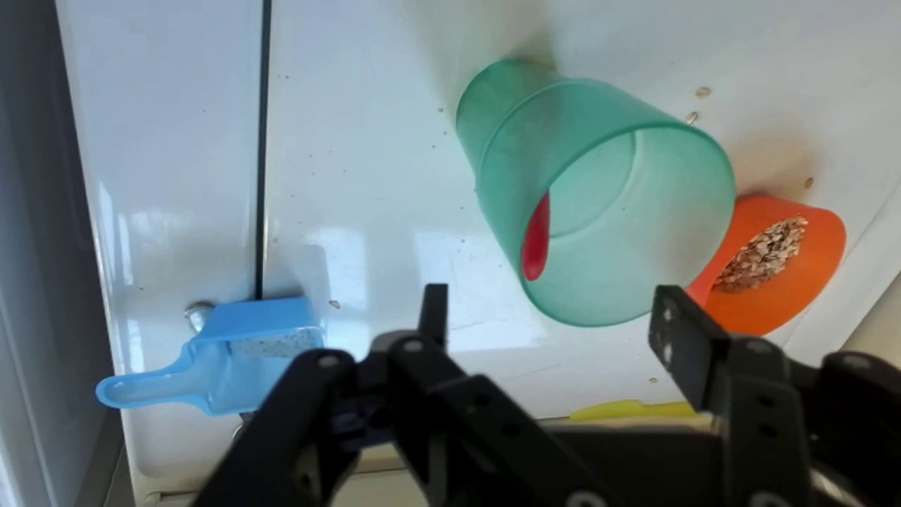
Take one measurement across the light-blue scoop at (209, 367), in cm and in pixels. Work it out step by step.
Physical size ≈ 6.8 cm
Opposite edges: (203, 307), (215, 416)
Size in pixels = √((215 − 203)² + (416 − 307)²) = 110 px
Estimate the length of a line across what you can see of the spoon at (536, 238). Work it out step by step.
Physical size ≈ 2.9 cm
Opposite edges: (532, 280), (540, 200)
Size in pixels = √((540 − 532)² + (280 − 200)²) = 80 px
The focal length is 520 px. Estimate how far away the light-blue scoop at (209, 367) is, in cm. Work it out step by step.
Distance = focal length × physical size / size in pixels = 520 × 6.8 / 110 = 32.1 cm
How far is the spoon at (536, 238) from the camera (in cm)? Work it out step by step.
Distance = focal length × physical size / size in pixels = 520 × 2.9 / 80 = 18.9 cm
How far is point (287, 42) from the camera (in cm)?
25.6
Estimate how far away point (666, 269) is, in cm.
22.2
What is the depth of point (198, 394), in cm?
31.4
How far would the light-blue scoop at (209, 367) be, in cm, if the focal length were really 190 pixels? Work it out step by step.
Distance = focal length × physical size / size in pixels = 190 × 6.8 / 110 = 11.7 cm
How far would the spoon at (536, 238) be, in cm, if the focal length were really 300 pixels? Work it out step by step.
Distance = focal length × physical size / size in pixels = 300 × 2.9 / 80 = 10.9 cm
